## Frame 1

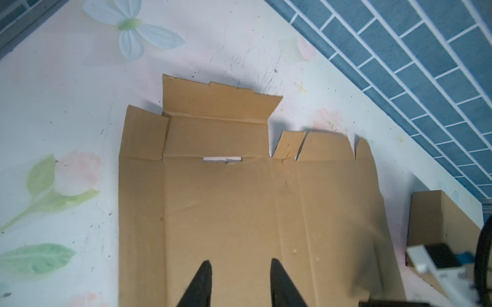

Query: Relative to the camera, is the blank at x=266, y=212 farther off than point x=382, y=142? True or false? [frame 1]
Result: false
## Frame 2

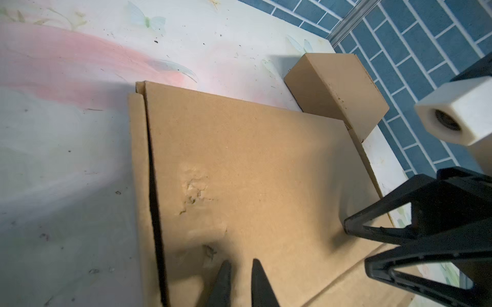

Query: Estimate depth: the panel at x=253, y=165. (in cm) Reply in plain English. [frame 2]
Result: From where the picture was taken, the panel at x=253, y=165 is about 14.0 cm away.
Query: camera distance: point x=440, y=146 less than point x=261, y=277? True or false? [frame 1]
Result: false
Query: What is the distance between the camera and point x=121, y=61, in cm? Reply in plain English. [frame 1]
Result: Point x=121, y=61 lies at roughly 22.1 cm from the camera.
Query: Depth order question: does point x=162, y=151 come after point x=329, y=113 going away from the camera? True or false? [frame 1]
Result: false
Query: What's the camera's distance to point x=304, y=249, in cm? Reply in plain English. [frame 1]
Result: The camera is separated from point x=304, y=249 by 27.0 cm.
